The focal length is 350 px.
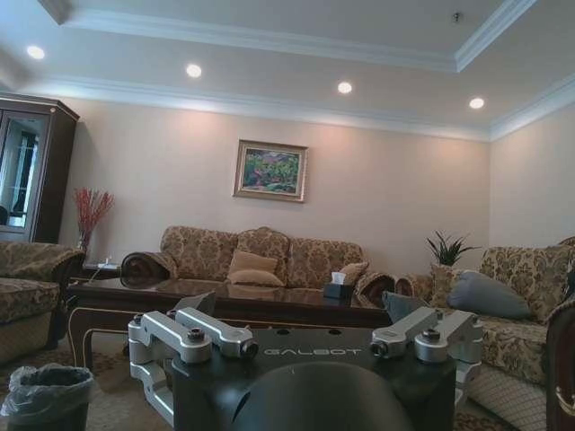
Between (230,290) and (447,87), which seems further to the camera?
(447,87)

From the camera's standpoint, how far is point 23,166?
3.43m

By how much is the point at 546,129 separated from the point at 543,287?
2.01 meters

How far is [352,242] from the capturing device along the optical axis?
3948 millimetres

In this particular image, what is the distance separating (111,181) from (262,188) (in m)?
1.66

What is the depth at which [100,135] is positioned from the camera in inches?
153.46

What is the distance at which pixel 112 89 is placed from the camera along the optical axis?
3.96 meters

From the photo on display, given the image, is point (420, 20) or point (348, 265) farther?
point (348, 265)

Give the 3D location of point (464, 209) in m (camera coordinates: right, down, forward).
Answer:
(2.130, -0.095, 4.088)

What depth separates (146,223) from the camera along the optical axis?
381.4 cm

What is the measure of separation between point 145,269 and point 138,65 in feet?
6.97

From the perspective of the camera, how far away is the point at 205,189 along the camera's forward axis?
391.1cm

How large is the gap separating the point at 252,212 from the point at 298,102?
4.562 feet

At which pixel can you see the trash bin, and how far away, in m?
(48,395), 1.051 m

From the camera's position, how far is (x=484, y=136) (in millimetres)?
4222

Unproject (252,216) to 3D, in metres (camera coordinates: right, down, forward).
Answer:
(-0.331, -0.010, 3.910)

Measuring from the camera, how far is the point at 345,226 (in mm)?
3966

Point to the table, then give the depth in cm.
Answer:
[225, 301], 167.4 cm

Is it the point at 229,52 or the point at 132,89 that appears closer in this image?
the point at 229,52
